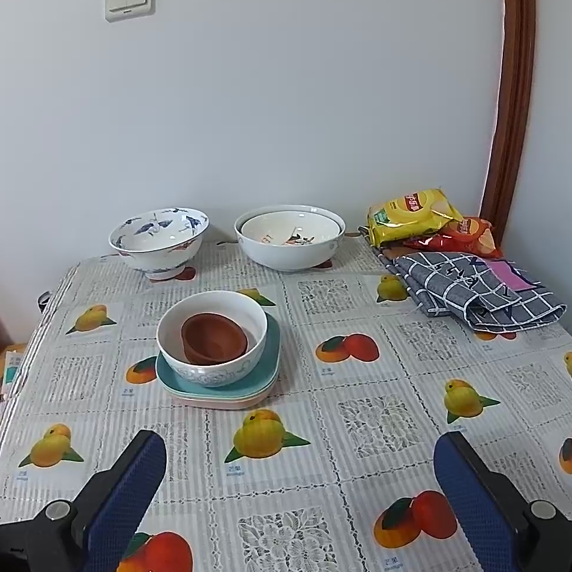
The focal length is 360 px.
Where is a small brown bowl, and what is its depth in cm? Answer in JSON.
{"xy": [214, 336], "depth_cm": 39.3}
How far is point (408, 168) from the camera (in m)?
0.708
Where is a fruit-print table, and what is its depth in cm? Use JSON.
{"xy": [365, 427], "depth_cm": 37.4}
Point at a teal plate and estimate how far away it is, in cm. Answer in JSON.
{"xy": [269, 348], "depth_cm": 40.7}
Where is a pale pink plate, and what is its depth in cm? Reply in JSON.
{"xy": [218, 403], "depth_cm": 37.8}
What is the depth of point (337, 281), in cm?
57.9
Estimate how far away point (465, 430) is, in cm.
36.8
